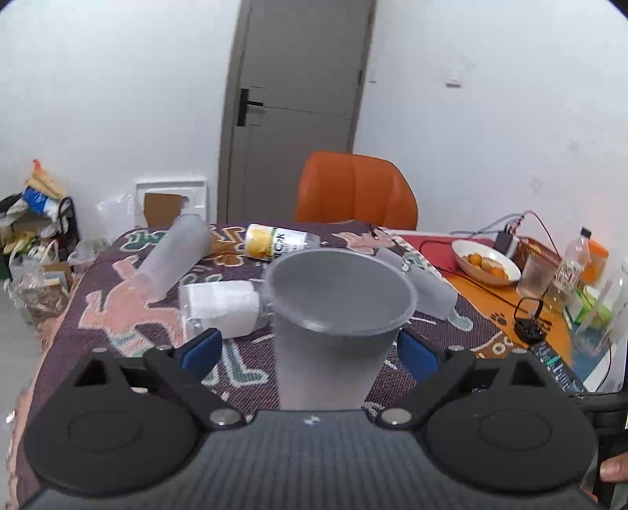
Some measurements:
In this picture, how far from the camera is point (x=317, y=65) (meters)? Tell me briefly.
Point (x=317, y=65) sits about 1.46 m away.
In this picture, how far from the camera is point (x=314, y=95) (meters)? Tell me briefly.
Point (x=314, y=95) sits about 1.55 m away.
In this picture, how far from the camera is point (x=305, y=77) (meters)? Tell me briefly.
Point (x=305, y=77) sits about 1.48 m away.
In this picture, how far from the camera is point (x=158, y=199) (meters)? Tell me briefly.
Point (x=158, y=199) sits about 1.49 m away.
In this picture, how far from the camera is point (x=479, y=300) (meters)? Tell me briefly.
Point (x=479, y=300) sits about 0.51 m away.
In this picture, how far from the camera is point (x=474, y=52) (meters)? Tell me briefly.
Point (x=474, y=52) sits about 0.81 m away.
Distance from camera to point (x=350, y=105): does it exceed 2 m? (yes/no)
No.
Please compute the straight-line distance between point (x=479, y=300) and point (x=474, y=52). Answer in meters. Tell me briefly.
Around 1.02 m, point to point.
